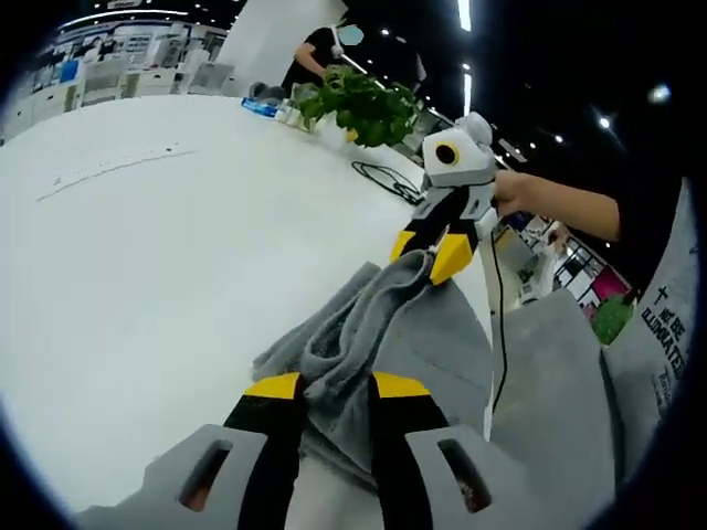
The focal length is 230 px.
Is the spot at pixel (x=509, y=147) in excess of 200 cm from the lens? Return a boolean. true
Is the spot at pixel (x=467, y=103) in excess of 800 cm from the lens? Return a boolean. false
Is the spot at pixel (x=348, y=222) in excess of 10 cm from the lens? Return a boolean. true
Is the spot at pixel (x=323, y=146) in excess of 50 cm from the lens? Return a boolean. true
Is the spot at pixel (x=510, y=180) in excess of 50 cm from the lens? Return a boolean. false
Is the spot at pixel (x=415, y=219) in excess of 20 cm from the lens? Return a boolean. true
